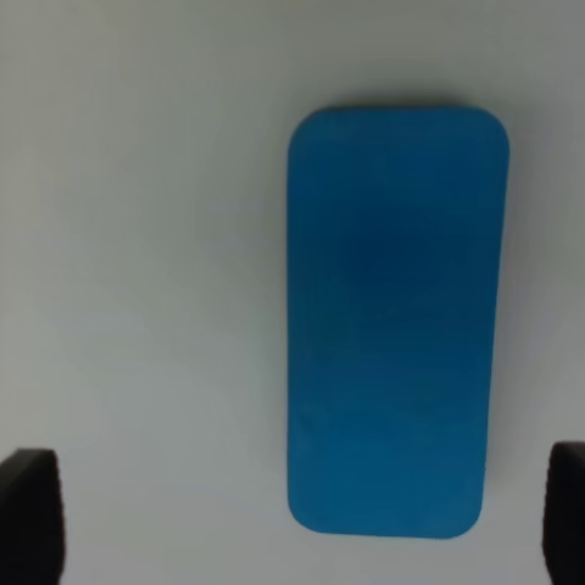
**Compute the real length of the eraser.
Options: 0.05 m | 0.11 m**
0.11 m

**the eraser broader than 0.03 m
Options: Yes | No**
Yes

**Camera-to-eraser range?
Options: 0.18 m | 0.38 m | 0.04 m | 0.08 m**
0.18 m

